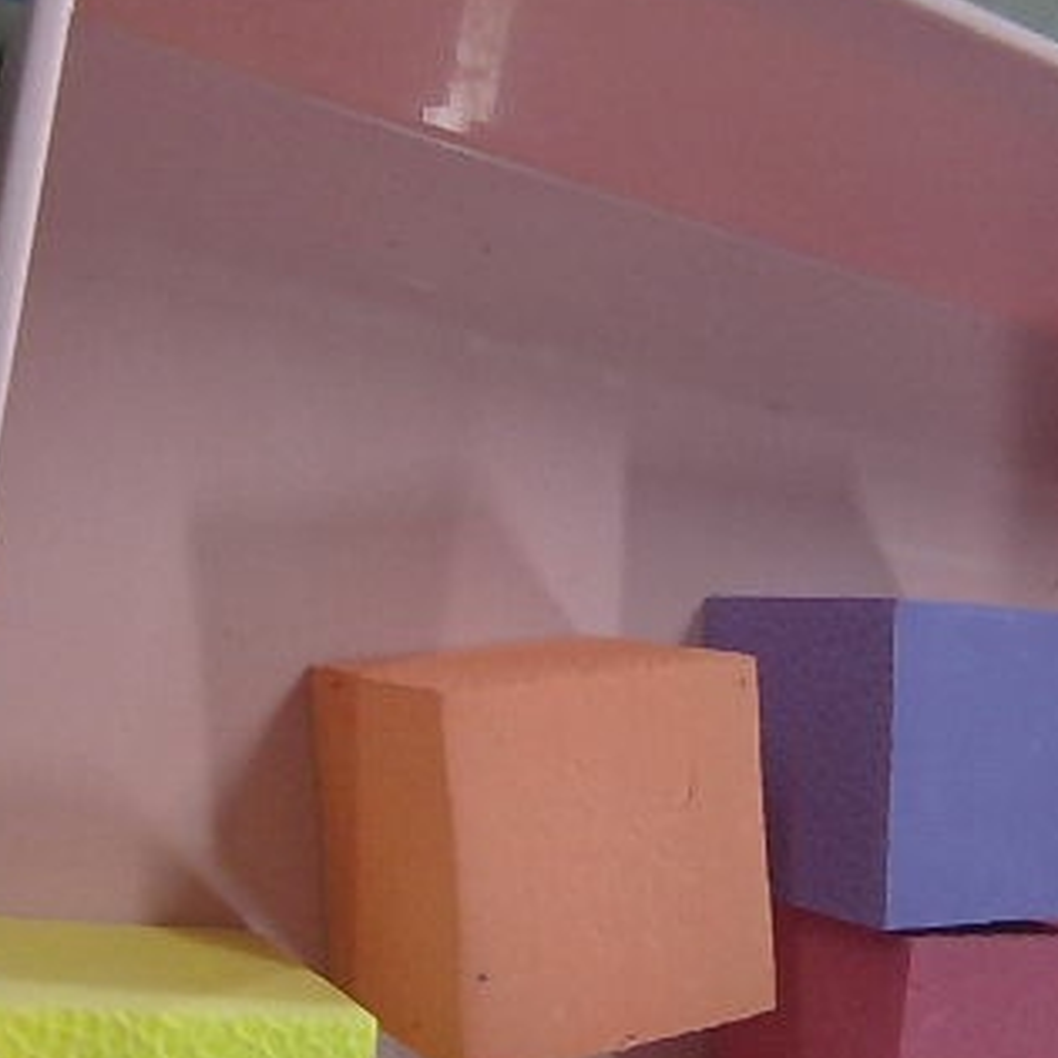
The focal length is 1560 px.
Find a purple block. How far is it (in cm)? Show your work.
Position in the image: (935, 733)
Opposite edges: (911, 602), (911, 925)
Apparent span = 925 - 602 = 323 px
Physical span ≈ 5.9 cm
Depth = focal length × physical span / apparent span = 1560 × 5.9 / 323 = 28.5 cm
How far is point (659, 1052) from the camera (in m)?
0.330
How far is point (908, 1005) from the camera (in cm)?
28.8
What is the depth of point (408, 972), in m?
0.261
